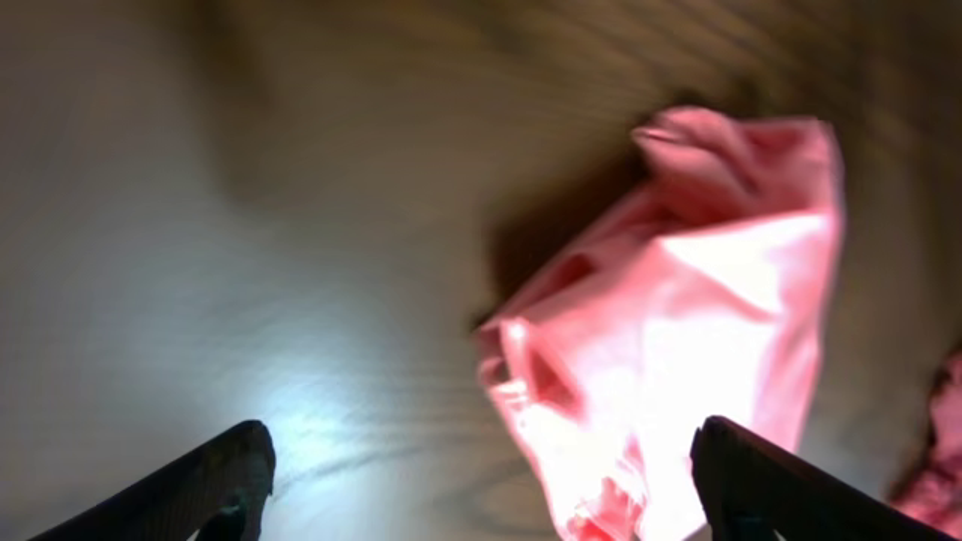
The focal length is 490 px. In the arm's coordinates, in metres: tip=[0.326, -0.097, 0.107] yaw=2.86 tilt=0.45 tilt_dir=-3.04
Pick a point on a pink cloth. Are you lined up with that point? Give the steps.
Pink cloth: pixel (656, 332)
Where the gripper would land: (363, 275)
Error right in the picture ≈ 0.107 m
Error up in the picture ≈ -0.021 m
Picture right, in the arm's axes = (cos(yaw), sin(yaw)) = (cos(2.86), sin(2.86)) = (-0.961, 0.278)
Picture up, in the arm's axes = (-sin(yaw), cos(yaw)) = (-0.278, -0.961)
Move = error right × picture right + error up × picture up = 0.107 × (-0.961, 0.278) + (-0.021) × (-0.278, -0.961) = (-0.097, 0.050) m
New position = tip + move = (0.326, -0.097) + (-0.097, 0.050) = (0.229, -0.047) m
Distance to move = √((-0.097)² + 0.050²) = 0.109 m
Lined up (within 0.02 m)? 0.109 ≥ 0.02, so no
